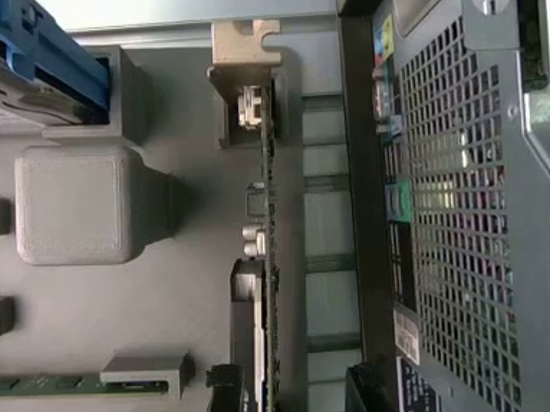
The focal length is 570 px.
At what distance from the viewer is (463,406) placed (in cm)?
18.2

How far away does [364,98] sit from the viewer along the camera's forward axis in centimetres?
26.4

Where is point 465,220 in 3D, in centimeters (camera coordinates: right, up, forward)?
(5.7, -0.4, 16.9)

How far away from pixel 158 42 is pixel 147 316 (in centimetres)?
13.5

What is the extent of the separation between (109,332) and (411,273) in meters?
0.15

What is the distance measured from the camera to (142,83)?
10.55 inches

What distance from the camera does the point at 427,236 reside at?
0.21 m

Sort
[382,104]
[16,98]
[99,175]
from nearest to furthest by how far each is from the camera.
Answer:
[99,175] < [16,98] < [382,104]

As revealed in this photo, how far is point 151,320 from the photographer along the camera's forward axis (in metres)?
0.27

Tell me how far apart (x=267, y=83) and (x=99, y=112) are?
0.271 feet

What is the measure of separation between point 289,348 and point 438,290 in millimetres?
99

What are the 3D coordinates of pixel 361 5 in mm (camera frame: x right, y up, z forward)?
(38, 89, 252)

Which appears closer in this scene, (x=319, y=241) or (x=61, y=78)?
(x=61, y=78)

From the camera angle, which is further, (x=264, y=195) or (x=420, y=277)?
(x=420, y=277)

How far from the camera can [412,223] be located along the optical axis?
0.23m

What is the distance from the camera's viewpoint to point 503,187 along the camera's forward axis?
0.462 ft

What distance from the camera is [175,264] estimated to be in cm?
27.4

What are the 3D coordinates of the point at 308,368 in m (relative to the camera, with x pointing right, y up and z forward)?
(0.016, -0.081, 0.282)

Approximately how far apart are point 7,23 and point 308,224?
17.9 centimetres

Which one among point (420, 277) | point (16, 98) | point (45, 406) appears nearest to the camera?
point (16, 98)

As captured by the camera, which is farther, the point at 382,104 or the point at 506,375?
the point at 382,104

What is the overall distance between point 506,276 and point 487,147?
0.03m

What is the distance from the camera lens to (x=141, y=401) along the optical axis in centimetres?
27.3
